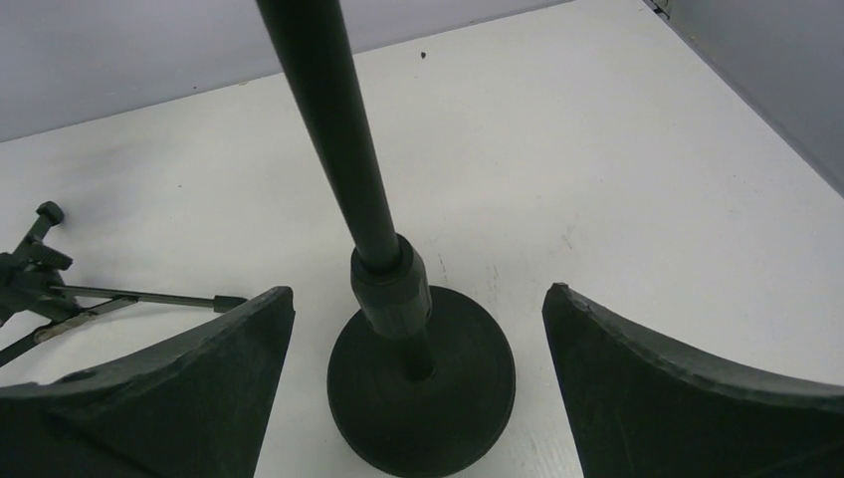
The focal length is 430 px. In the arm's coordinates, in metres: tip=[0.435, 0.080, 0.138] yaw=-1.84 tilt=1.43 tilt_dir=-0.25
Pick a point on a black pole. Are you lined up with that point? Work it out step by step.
Black pole: pixel (306, 27)
Spot straight below the gripper: (418, 294)
Gap right in the picture ~ -0.007 m
Gap up in the picture ~ 0.003 m
Picture right, in the arm's axes = (cos(yaw), sin(yaw)) = (cos(-1.84), sin(-1.84)) = (-0.266, -0.964)
Picture up, in the arm's axes = (-sin(yaw), cos(yaw)) = (0.964, -0.266)
Move = gap right * picture right + gap up * picture up = -0.007 * (-0.266, -0.964) + 0.003 * (0.964, -0.266) = (0.005, 0.006) m
New position = tip + move = (0.435, 0.080) + (0.005, 0.006) = (0.440, 0.086) m
Length of the move = sqrt(0.005**2 + 0.006**2) = 0.008 m
Lined up (within 0.02 m)? 0.008 < 0.02, so yes
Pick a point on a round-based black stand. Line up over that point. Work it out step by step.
Round-based black stand: pixel (423, 425)
Spot straight below the gripper: (418, 294)
Gap right in the picture ~ -0.009 m
Gap up in the picture ~ -0.026 m
Picture right, in the arm's axes = (cos(yaw), sin(yaw)) = (cos(-1.84), sin(-1.84)) = (-0.266, -0.964)
Picture up, in the arm's axes = (-sin(yaw), cos(yaw)) = (0.964, -0.266)
Move = gap right * picture right + gap up * picture up = -0.009 * (-0.266, -0.964) + (-0.026) * (0.964, -0.266) = (-0.023, 0.016) m
New position = tip + move = (0.435, 0.080) + (-0.023, 0.016) = (0.412, 0.096) m
Length of the move = sqrt((-0.023)**2 + 0.016**2) = 0.028 m
Lined up before the move (within 0.02 m)? 0.028 >= 0.02, so no
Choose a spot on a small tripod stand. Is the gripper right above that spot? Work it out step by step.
Small tripod stand: pixel (36, 293)
Spot straight below the gripper: (418, 294)
Gap right in the picture ~ -0.220 m
Gap up in the picture ~ 0.037 m
Picture right, in the arm's axes = (cos(yaw), sin(yaw)) = (cos(-1.84), sin(-1.84)) = (-0.266, -0.964)
Picture up, in the arm's axes = (-sin(yaw), cos(yaw)) = (0.964, -0.266)
Move = gap right * picture right + gap up * picture up = -0.220 * (-0.266, -0.964) + 0.037 * (0.964, -0.266) = (0.094, 0.202) m
New position = tip + move = (0.435, 0.080) + (0.094, 0.202) = (0.529, 0.282) m
Length of the move = sqrt(0.094**2 + 0.202**2) = 0.223 m
Lined up (within 0.02 m)? 0.223 >= 0.02, so no
